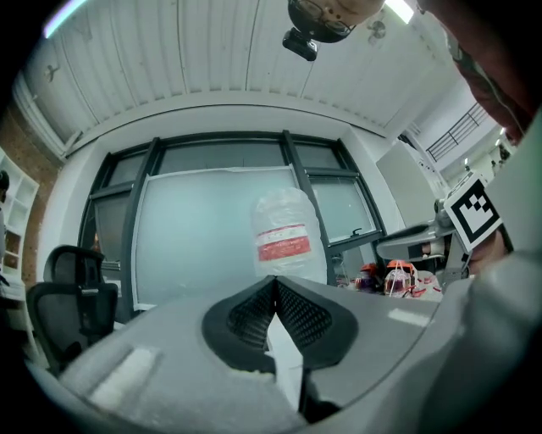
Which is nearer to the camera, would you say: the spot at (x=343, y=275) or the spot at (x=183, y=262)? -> The spot at (x=183, y=262).
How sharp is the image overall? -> The image is rather soft and hazy, with strong fisheye distortion and dark corners.
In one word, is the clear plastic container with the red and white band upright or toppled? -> Upright
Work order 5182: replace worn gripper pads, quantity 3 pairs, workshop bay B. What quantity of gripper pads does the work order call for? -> 3 pairs
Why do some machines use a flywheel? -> A flywheel stores rotational energy and helps keep the machine's speed steady.
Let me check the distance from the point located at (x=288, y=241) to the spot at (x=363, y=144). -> About 1.82 m.
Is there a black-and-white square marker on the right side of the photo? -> Yes, there is.
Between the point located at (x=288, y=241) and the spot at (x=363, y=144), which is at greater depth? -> The spot at (x=363, y=144).
